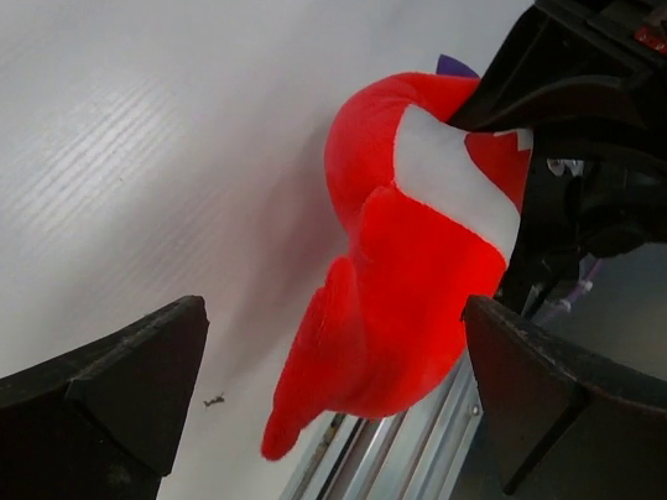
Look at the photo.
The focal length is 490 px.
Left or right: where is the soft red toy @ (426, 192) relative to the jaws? right
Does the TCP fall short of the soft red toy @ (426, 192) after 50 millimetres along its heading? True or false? True
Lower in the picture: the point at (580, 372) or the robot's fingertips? The point at (580, 372)
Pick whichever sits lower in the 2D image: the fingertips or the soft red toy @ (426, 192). The fingertips
